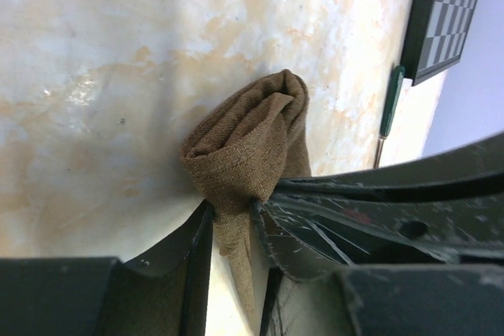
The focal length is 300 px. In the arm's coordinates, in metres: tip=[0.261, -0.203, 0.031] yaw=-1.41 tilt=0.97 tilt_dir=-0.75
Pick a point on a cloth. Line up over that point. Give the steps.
Cloth: pixel (244, 148)
Spot straight below the gripper: (231, 207)
Gap right in the picture ≈ -0.008 m (measured in the arm's xy plane; from this camera angle, the point appears right of the landing spot)
Gap up in the picture ≈ 0.034 m
Picture right, in the arm's axes = (cos(yaw), sin(yaw)) = (cos(-1.41), sin(-1.41)) = (0.160, -0.987)
Picture up, in the arm's axes = (-sin(yaw), cos(yaw)) = (0.987, 0.160)
Move = gap right × picture right + gap up × picture up = -0.008 × (0.160, -0.987) + 0.034 × (0.987, 0.160) = (0.032, 0.013) m
Target = tip + move = (0.261, -0.203) + (0.032, 0.013) = (0.293, -0.190) m
Distance to move = √(0.032² + 0.013²) = 0.035 m
Already lined up (within 0.02 m)? 0.035 ≥ 0.02, so no
